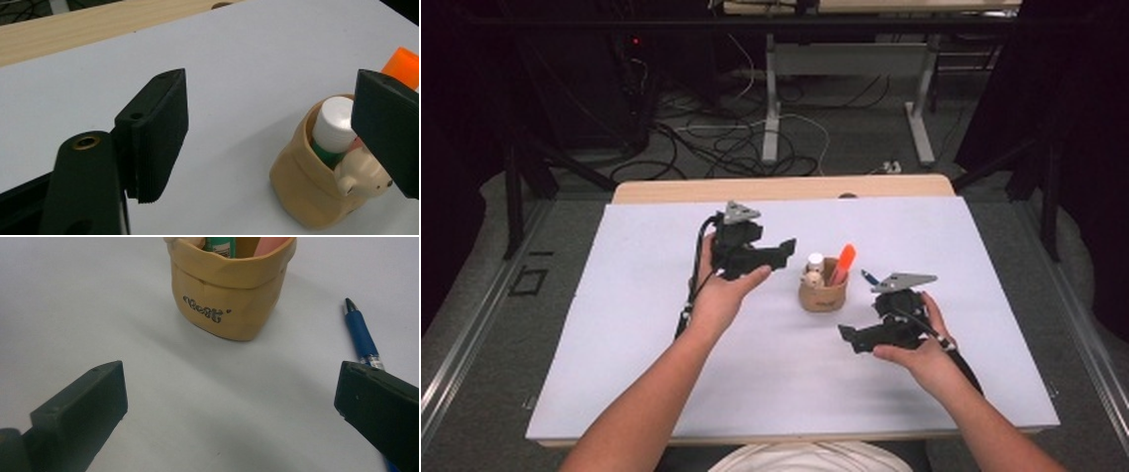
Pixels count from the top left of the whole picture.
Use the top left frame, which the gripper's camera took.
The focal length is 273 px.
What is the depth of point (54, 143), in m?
0.23
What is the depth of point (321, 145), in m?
0.17
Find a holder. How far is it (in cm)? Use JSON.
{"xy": [312, 186], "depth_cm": 17.9}
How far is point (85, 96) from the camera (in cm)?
26.1
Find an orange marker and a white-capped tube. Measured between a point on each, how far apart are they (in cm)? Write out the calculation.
Orange marker: at (407, 67), depth ~ 16.8 cm
White-capped tube: at (334, 118), depth ~ 15.7 cm
Gap in the image plane ~ 5.7 cm
Depth gap = 16.8 - 15.7 = 1.1 cm
Total distance = sqrt(gap in the image plane**2 + depth gap**2) = sqrt(5.7**2 + 1.1**2) = 5.8 cm
